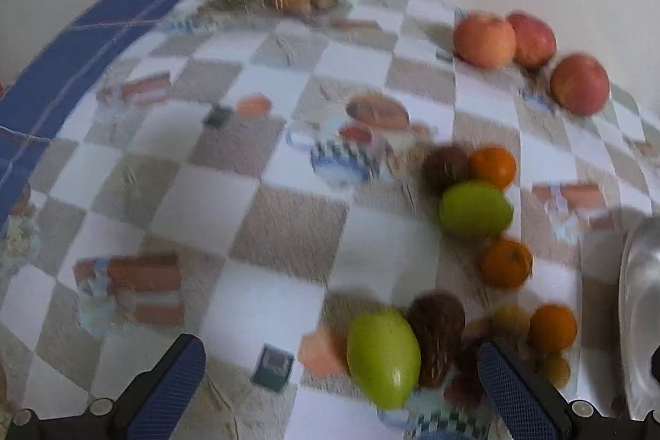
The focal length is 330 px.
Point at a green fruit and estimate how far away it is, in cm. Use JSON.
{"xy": [382, 343], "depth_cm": 15.3}
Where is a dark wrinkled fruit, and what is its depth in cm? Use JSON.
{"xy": [444, 166], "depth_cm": 21.1}
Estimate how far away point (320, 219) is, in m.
0.217
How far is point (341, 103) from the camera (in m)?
0.260
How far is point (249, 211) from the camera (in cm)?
21.6
